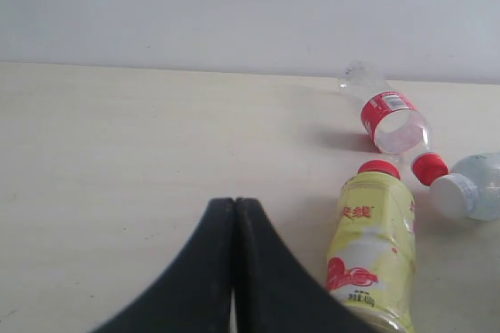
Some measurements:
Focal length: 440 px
1. In this picture, the yellow bottle @ x=373, y=249 is left of the gripper or right?
right
2. How far must the jaws travel forward to reach the level of the yellow bottle @ x=373, y=249 in centimetres? Roughly is fine.
roughly 16 cm
3. on the wrist cam picture how far up or down is the yellow bottle @ x=373, y=249 from where the fingers aim
In centimetres, please. Roughly is fine.
down: 13 cm
